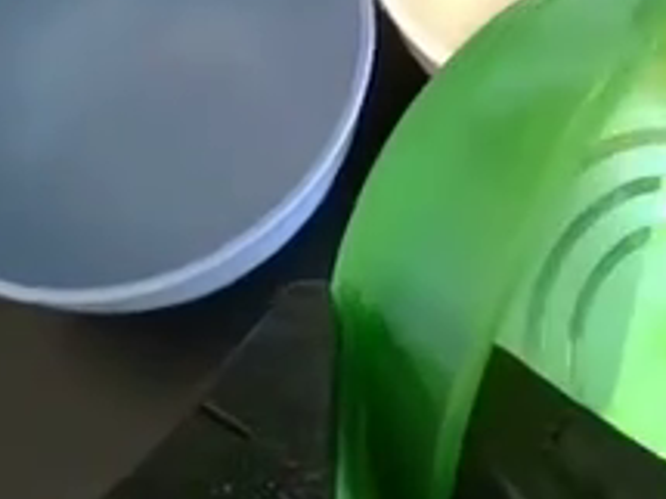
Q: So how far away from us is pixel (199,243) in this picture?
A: 12.3 inches
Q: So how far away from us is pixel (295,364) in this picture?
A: 3.3 inches
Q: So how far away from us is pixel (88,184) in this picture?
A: 12.8 inches
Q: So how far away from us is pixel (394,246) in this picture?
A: 4.0 inches
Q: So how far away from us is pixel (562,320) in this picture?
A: 5.5 inches
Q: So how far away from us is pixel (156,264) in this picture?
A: 12.2 inches
